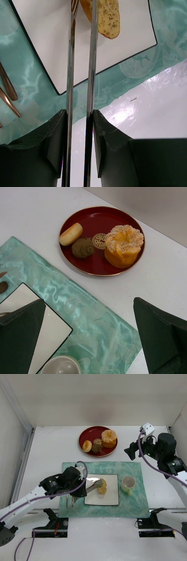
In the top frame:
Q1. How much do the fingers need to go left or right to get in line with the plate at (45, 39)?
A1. 5.2 cm left

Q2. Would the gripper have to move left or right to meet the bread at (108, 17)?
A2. right

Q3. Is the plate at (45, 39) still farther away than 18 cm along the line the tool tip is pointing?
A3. no

